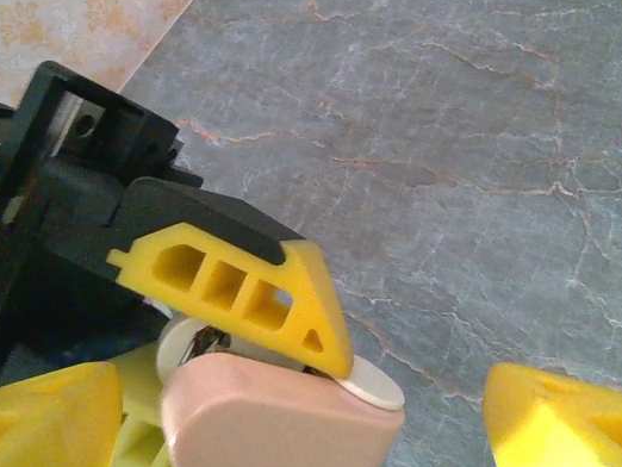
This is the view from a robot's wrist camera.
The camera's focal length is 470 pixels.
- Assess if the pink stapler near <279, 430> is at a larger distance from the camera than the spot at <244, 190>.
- Nope.
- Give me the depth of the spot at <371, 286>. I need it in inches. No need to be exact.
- 12 inches, roughly.
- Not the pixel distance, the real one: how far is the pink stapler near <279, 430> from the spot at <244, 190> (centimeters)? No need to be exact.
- About 29 centimeters.
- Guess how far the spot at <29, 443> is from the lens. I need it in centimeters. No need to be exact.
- 6 centimeters from the camera.
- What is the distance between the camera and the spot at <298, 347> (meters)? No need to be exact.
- The camera is 0.11 meters from the spot at <298, 347>.
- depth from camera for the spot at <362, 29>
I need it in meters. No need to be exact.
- Looks like 0.37 meters.
